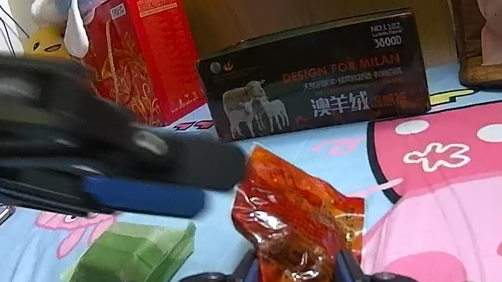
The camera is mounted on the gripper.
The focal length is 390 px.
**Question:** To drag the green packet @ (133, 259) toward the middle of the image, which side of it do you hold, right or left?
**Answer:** right

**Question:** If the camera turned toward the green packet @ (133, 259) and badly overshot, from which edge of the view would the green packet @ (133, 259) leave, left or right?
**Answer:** right

